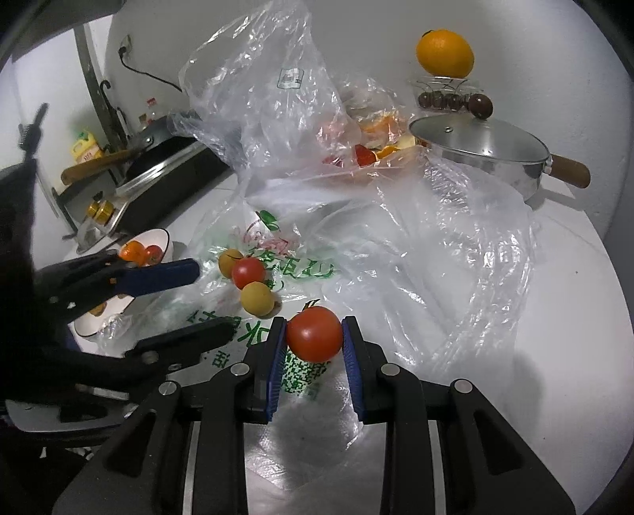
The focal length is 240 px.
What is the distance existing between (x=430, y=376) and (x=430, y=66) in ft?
1.342

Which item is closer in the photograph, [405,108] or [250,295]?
[250,295]

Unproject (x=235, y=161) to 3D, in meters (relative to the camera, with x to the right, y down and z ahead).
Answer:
(-0.124, -0.155, 0.354)

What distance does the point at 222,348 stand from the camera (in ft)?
0.539

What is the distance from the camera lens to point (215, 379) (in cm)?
7.0

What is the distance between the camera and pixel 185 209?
0.383 meters

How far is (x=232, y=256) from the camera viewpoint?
0.664 feet

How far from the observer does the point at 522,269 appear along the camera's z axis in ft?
0.232

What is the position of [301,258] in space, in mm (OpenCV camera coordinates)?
(-10, 0, 197)

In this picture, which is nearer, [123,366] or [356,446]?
[123,366]

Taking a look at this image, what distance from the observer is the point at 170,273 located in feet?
0.442

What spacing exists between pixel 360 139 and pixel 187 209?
0.988 feet

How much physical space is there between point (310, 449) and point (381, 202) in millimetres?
141

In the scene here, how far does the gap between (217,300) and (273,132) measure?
20.0 cm

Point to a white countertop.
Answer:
[575,317]

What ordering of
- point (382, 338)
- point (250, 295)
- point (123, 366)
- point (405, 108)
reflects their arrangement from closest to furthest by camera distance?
point (123, 366), point (382, 338), point (250, 295), point (405, 108)

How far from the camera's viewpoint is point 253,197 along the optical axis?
19.9 cm

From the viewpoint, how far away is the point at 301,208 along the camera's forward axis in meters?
0.181
